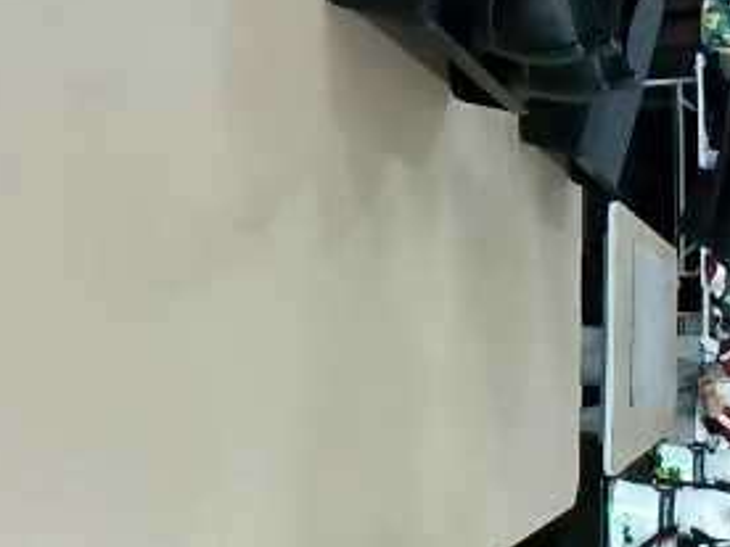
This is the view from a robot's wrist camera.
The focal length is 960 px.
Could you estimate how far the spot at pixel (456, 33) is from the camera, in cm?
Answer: 56.5
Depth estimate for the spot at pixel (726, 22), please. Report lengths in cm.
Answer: 293.8
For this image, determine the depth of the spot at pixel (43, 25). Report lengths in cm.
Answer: 34.2
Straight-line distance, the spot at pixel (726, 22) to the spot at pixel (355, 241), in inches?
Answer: 108.3
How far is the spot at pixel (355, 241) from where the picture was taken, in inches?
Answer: 23.4
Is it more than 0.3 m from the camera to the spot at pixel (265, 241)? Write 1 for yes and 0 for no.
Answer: 1
